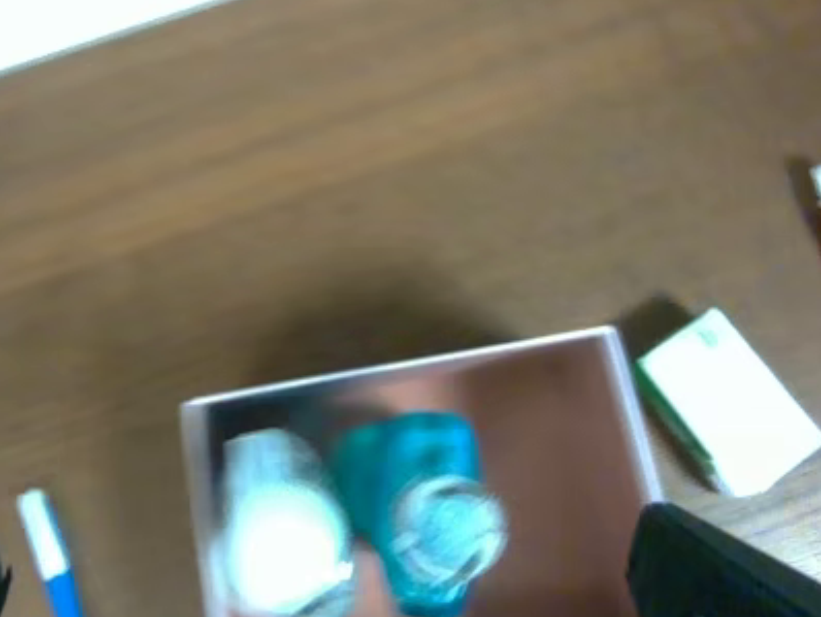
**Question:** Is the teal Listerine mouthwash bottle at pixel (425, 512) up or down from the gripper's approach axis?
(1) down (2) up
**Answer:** 1

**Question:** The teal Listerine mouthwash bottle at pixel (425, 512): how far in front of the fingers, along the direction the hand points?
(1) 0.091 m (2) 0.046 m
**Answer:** 1

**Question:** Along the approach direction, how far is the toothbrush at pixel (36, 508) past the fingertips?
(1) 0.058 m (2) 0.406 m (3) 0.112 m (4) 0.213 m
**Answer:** 4

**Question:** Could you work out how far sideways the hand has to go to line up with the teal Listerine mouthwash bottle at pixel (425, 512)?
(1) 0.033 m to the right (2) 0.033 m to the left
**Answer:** 1

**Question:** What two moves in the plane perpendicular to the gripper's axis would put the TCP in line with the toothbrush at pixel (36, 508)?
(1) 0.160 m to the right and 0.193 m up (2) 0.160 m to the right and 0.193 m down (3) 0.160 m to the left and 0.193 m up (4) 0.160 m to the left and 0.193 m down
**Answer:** 4

